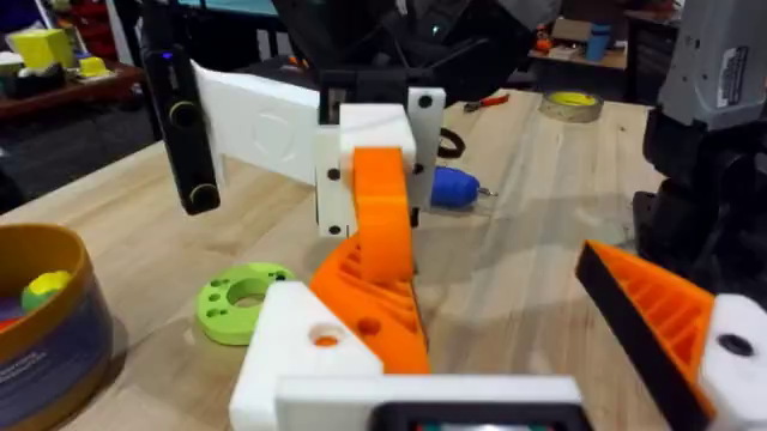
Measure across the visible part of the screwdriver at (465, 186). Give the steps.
Real span ≈ 4.1 cm
Opposite edges: (462, 208), (467, 173)
Apparent span = √((467 - 462)² + (208 - 173)²) = 35 px
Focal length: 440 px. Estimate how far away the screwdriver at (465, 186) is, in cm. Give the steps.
Distance = focal length × real span / apparent span = 440 × 4.1 / 35 = 51.5 cm
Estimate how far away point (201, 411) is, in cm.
31.1
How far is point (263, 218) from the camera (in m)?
0.52
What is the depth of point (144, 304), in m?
0.40
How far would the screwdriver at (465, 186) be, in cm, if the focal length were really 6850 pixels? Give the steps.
Distance = focal length × real span / apparent span = 6850 × 4.1 / 35 = 802.4 cm
